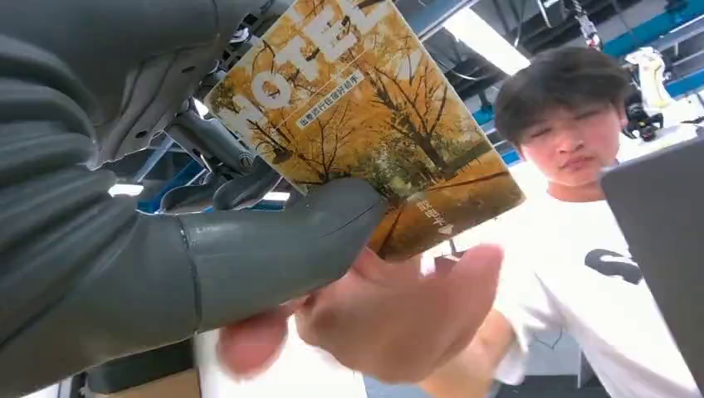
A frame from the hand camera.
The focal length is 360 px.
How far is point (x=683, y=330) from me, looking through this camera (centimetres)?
13.9 centimetres.

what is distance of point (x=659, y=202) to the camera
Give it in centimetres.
13.9 centimetres.

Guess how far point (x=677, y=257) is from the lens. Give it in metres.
0.137 metres.

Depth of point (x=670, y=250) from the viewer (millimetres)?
138 millimetres.

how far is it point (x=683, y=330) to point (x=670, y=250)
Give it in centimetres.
3.2 centimetres.

